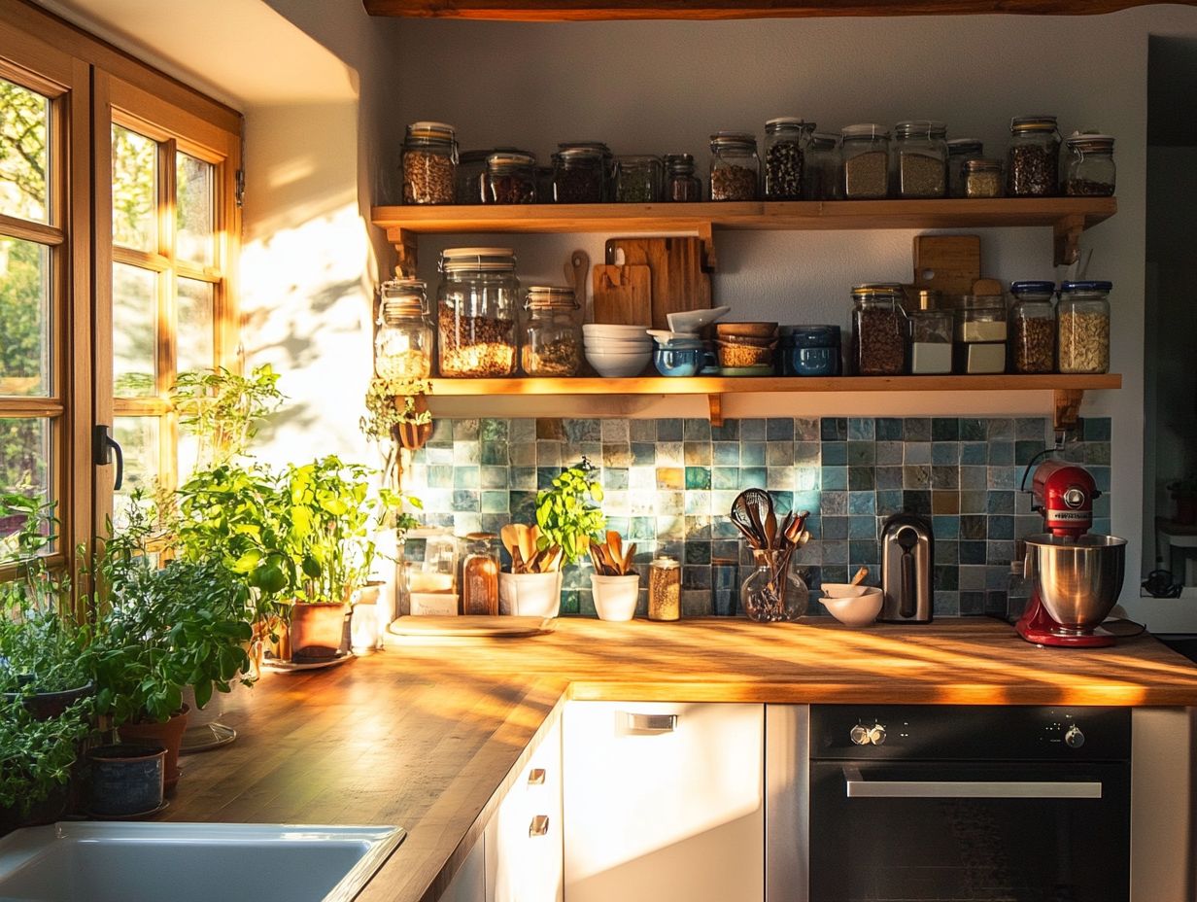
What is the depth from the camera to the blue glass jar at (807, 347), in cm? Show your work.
Edges: (780, 352), (842, 352)
Actual size parallel to the image plane ≈ 14.3 cm
Size in the image = 842 − 780 = 62 px
Focal length ≈ 1310 px
Depth = focal length × actual size ÷ size in the image = 1310 × 14.3 ÷ 62 = 302.1 cm
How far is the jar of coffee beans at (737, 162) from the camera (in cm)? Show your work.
Edges: (733, 132), (733, 201)
Actual size parallel to the image plane ≈ 16.1 cm
Size in the image = 201 − 132 = 69 px
Depth = focal length × actual size ÷ size in the image = 1310 × 16.1 ÷ 69 = 305.7 cm
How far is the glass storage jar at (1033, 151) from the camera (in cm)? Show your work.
Edges: (1032, 116), (1032, 197)
Actual size parallel to the image plane ≈ 18.6 cm
Size in the image = 197 − 116 = 81 px
Depth = focal length × actual size ÷ size in the image = 1310 × 18.6 ÷ 81 = 300.8 cm
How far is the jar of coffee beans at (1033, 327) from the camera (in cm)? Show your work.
Edges: (1033, 280), (1033, 374)
Actual size parallel to the image plane ≈ 21.6 cm
Size in the image = 374 − 280 = 94 px
Depth = focal length × actual size ÷ size in the image = 1310 × 21.6 ÷ 94 = 301.0 cm
